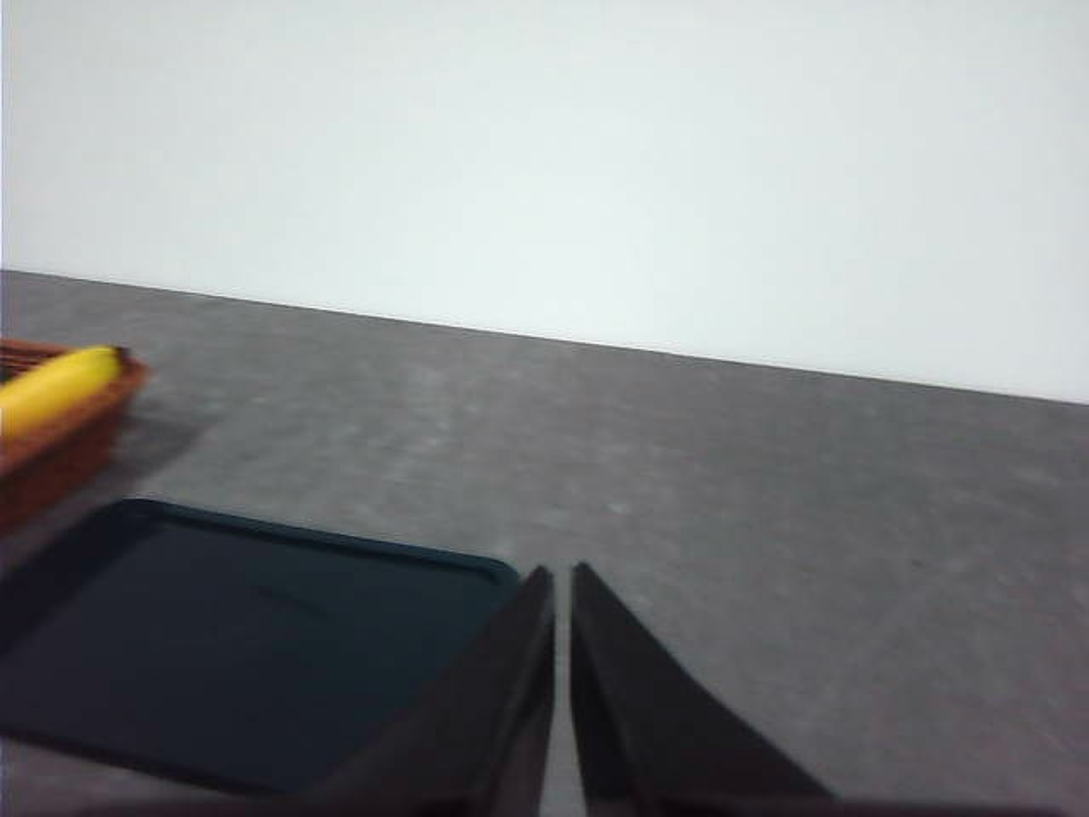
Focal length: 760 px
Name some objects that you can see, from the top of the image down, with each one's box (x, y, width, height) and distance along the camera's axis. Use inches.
- brown basket: [0, 339, 148, 194], 17.9 in
- yellow banana: [0, 346, 124, 98], 18.8 in
- black tray: [0, 500, 519, 293], 14.9 in

